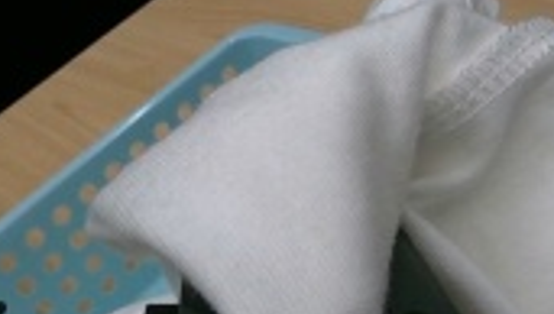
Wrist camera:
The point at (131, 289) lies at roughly 32.9 cm from the camera.
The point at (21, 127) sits 48.6 cm from the camera.
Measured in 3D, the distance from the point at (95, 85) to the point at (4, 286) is 24.5 cm.
